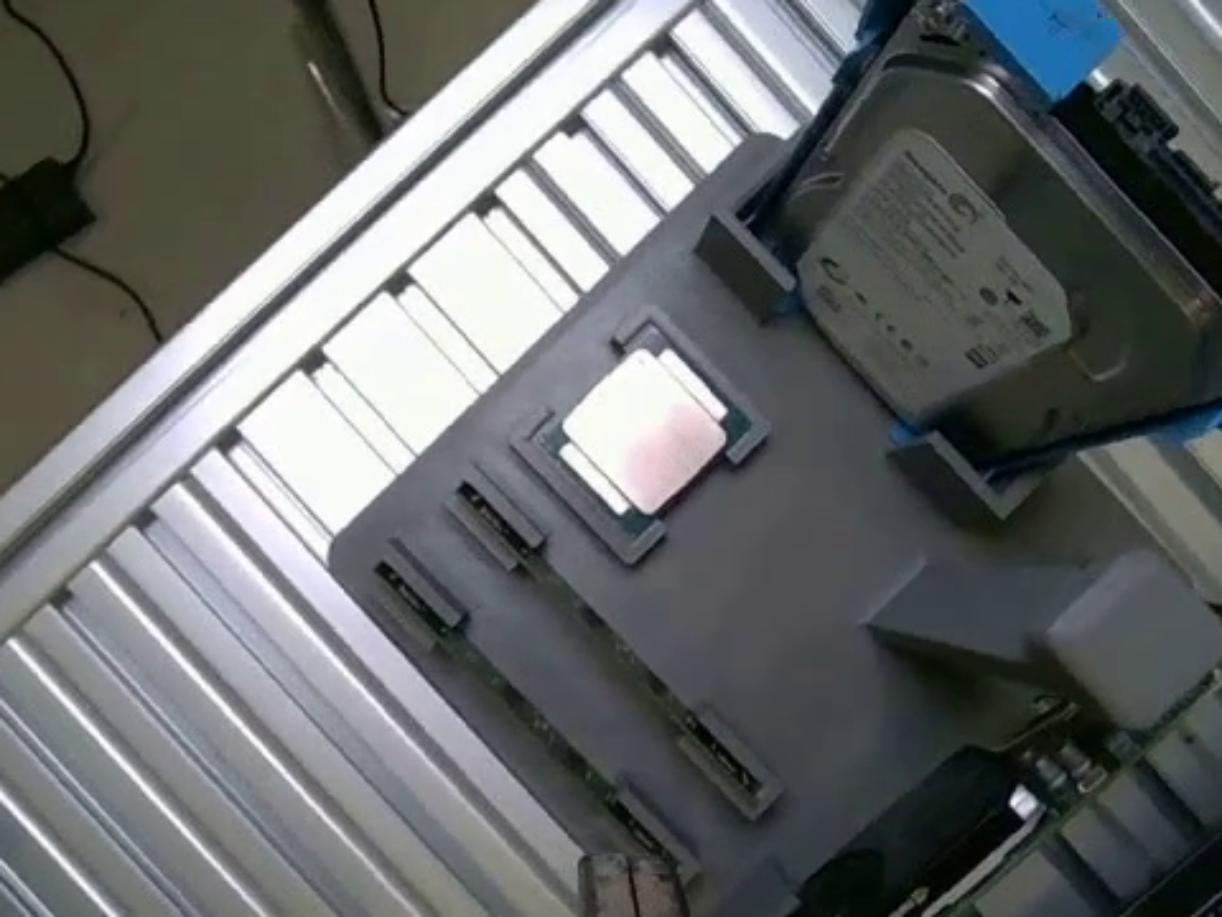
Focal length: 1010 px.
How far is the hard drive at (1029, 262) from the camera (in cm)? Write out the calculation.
True span ≈ 9.7 cm
Edges: (862, 79), (1164, 411)
Apparent span = √((1164 - 862)² + (411 - 79)²) = 449 px
Distance from the camera = focal length × true span / apparent span = 1010 × 9.7 / 449 = 21.8 cm
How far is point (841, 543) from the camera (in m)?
0.334
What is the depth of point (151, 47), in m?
1.167
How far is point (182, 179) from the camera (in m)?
1.169
